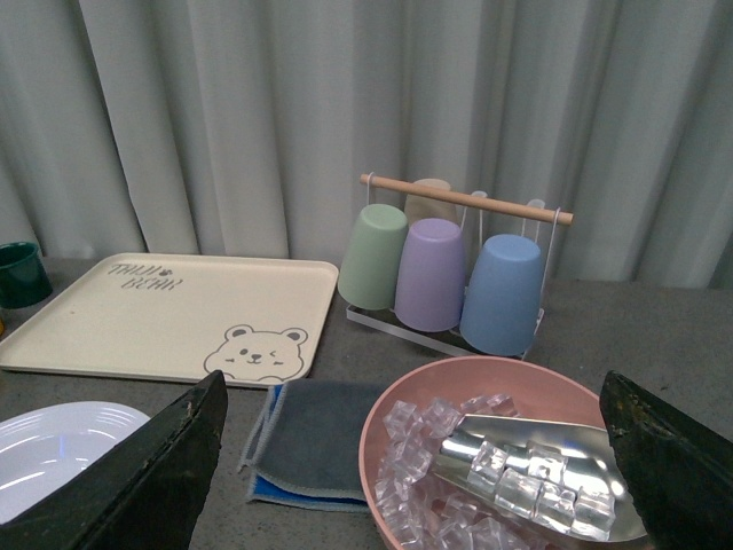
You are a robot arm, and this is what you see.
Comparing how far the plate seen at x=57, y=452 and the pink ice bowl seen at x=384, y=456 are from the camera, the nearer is the pink ice bowl.
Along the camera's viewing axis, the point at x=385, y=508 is 30.9 cm out.
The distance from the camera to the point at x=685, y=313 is 62.5 cm.
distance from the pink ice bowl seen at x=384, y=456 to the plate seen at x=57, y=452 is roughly 30.2 cm
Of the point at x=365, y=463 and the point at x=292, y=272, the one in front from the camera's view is the point at x=365, y=463.
